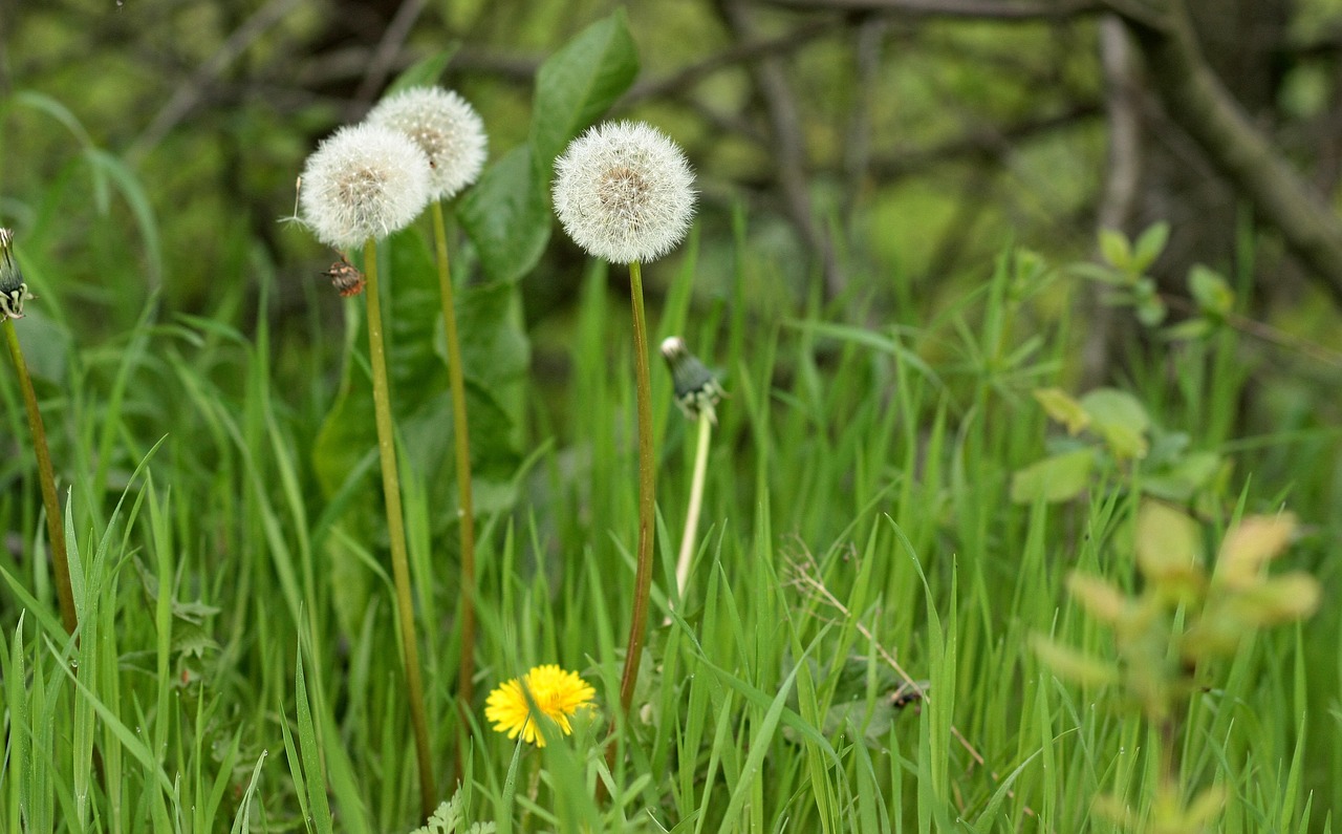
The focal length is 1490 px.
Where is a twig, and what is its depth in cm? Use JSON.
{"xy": [834, 602], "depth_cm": 49.2}
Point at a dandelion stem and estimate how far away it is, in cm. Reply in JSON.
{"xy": [396, 526], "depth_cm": 46.9}
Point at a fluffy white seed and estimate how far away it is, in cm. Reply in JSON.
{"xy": [624, 192], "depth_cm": 43.0}
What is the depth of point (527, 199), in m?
0.573
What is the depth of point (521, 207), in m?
0.574
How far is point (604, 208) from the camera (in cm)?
43.0
